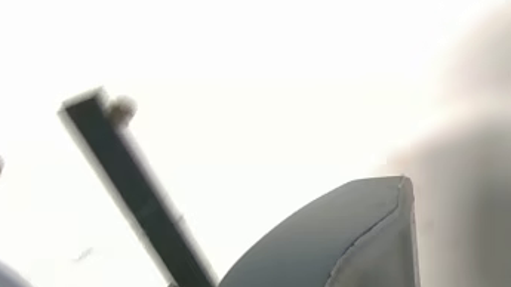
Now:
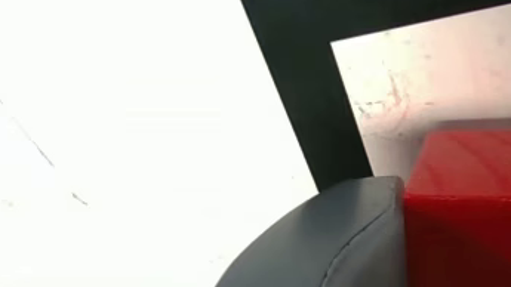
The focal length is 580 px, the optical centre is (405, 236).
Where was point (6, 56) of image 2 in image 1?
[401, 114]
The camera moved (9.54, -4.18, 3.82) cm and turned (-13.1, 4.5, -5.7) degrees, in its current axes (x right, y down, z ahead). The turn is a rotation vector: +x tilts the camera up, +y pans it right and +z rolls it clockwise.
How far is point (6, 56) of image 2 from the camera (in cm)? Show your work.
In image 1: (401, 114)
Lens distortion: too large to triangulate
Depth by eye ≈ 15.2 cm
